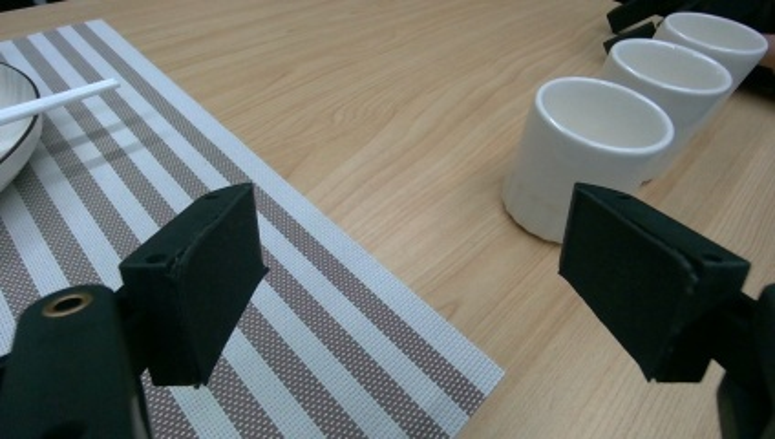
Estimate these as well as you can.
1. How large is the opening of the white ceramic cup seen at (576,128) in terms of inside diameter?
2.3 inches.
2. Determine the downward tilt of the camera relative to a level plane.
48°.
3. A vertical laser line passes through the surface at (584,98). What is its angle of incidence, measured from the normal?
78°.
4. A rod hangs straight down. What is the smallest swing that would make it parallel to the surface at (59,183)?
90°.
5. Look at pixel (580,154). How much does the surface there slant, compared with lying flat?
89°.
